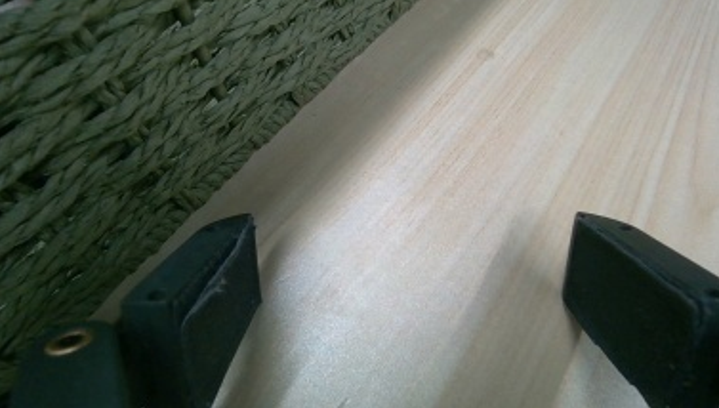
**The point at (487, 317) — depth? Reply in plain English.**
Depth: 9.9 centimetres.

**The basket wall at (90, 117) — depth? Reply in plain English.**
Depth: 7.8 centimetres.

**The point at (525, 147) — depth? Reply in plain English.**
Depth: 12.5 centimetres.

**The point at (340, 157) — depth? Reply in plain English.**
Depth: 12.4 centimetres.

